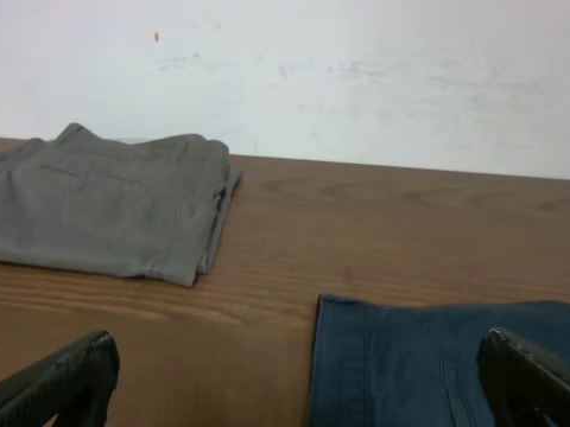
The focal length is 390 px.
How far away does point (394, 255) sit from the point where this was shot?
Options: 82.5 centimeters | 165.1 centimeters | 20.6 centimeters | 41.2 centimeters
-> 41.2 centimeters
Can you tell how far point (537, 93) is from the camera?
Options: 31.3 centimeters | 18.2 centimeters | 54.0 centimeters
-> 54.0 centimeters
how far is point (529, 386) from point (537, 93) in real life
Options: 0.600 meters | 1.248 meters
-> 0.600 meters
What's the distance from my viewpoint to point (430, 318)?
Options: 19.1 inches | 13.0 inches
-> 13.0 inches
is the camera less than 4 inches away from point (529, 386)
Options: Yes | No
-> Yes
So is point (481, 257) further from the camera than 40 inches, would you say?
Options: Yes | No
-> No
